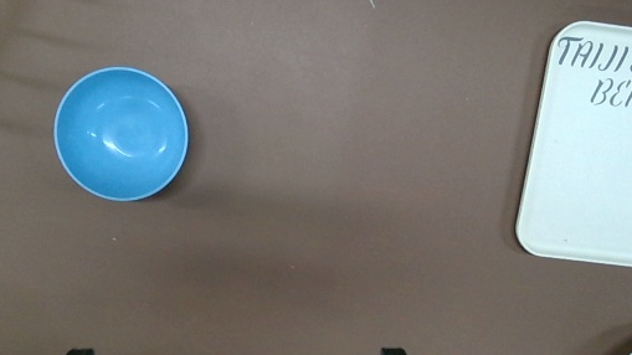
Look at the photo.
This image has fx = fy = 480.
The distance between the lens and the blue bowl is twenty-one inches.
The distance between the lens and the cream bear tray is twenty-one inches.
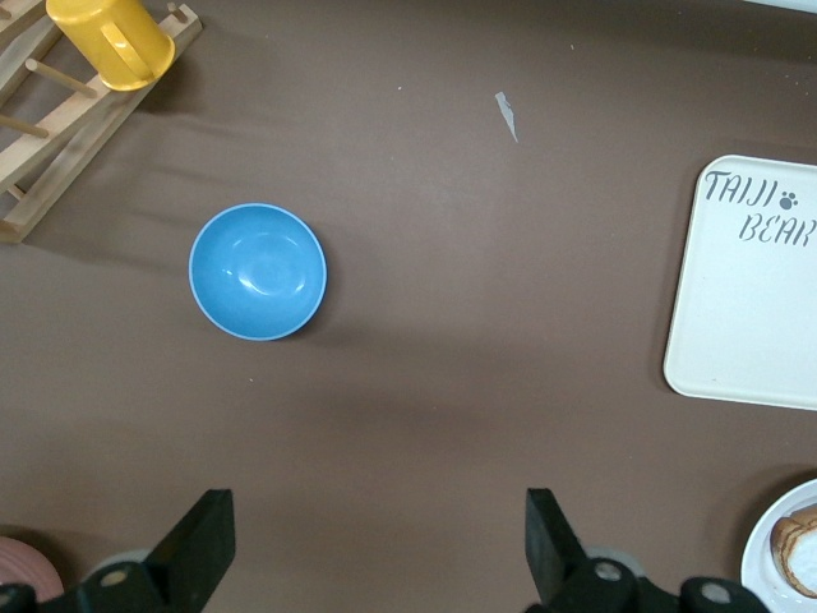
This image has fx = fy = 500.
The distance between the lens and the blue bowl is twenty-one inches.
